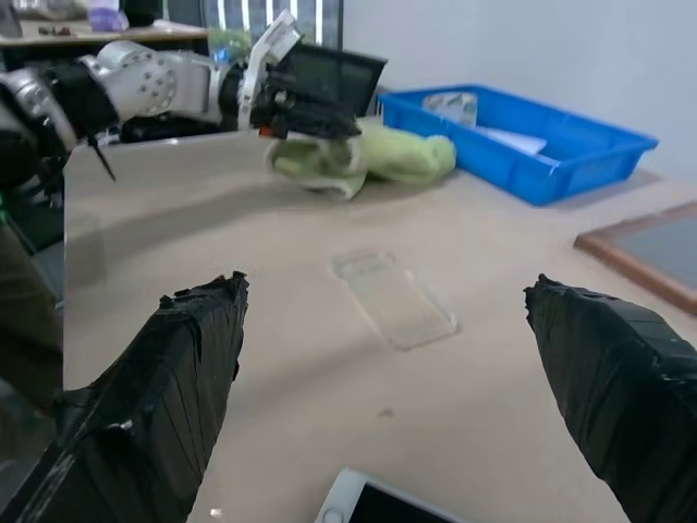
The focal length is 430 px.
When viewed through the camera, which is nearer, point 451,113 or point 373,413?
point 373,413

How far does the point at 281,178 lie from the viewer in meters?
0.504

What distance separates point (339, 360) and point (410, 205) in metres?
0.258

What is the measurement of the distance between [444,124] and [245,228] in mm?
333

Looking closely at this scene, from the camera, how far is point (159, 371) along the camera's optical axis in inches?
2.43

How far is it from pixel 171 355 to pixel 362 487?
19.8 cm

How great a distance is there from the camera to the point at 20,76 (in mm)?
335

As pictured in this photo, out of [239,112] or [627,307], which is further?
[239,112]

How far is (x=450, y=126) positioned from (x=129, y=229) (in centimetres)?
43.0

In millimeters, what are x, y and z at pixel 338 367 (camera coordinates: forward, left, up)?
(301, 3, -74)

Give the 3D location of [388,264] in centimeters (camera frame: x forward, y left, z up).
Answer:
(40.5, -4.3, -0.3)

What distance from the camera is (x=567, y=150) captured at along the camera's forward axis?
0.650 metres

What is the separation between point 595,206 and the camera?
21.49 inches

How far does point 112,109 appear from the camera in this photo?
1.223 ft

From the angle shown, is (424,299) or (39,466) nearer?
(39,466)

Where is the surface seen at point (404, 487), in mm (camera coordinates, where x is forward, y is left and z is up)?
(236, -34, -125)

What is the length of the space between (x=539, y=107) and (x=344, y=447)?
62.6 centimetres

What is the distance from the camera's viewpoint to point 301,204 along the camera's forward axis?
0.491 meters

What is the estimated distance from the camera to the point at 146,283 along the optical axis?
1.191 ft

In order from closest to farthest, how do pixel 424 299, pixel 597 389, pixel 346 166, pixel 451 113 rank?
pixel 597 389
pixel 424 299
pixel 346 166
pixel 451 113

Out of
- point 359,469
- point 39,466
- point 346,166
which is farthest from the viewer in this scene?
point 346,166

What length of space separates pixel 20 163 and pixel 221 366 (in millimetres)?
340

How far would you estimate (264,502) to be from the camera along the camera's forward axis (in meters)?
0.225
